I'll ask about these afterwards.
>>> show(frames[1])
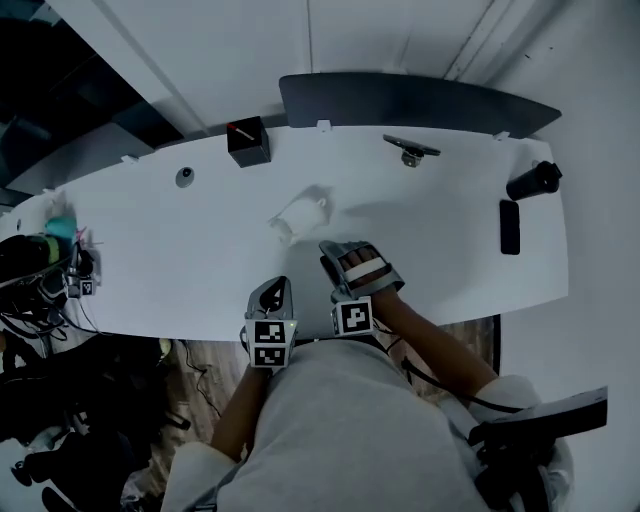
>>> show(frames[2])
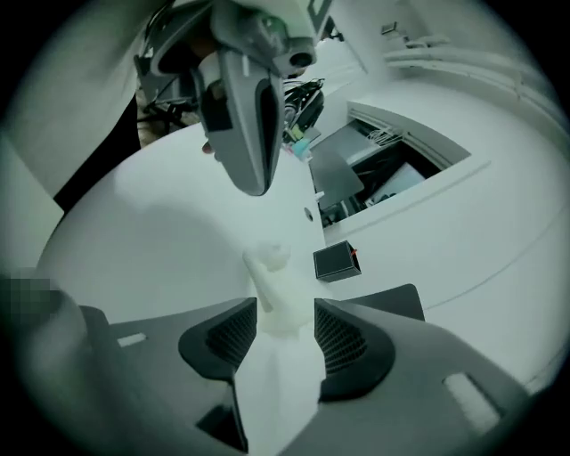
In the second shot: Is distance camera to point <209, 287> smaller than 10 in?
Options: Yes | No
Yes
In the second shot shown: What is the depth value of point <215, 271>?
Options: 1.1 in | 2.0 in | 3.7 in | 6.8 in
6.8 in
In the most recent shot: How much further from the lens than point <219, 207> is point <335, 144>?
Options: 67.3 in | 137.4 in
67.3 in
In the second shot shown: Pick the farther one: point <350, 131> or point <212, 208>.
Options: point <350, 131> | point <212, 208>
point <350, 131>
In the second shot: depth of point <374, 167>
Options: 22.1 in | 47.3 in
47.3 in
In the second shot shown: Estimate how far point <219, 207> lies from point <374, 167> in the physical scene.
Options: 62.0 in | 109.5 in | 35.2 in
62.0 in
